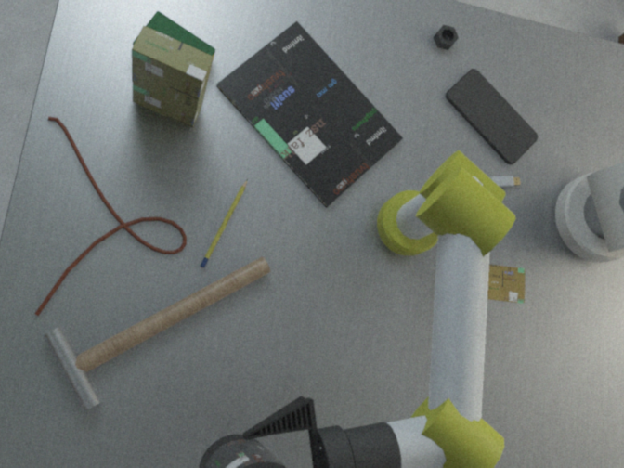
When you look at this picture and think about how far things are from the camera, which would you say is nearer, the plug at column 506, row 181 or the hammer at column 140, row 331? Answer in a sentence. The hammer is closer.
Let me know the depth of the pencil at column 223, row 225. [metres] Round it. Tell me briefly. Approximately 1.03 m.
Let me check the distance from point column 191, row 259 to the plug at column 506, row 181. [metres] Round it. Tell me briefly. Close to 0.50 m.
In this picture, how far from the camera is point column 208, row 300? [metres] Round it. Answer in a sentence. I'd say 0.99 m.
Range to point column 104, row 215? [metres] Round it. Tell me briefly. Estimated at 1.00 m.
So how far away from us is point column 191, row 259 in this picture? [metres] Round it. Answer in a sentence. I'd say 1.02 m.
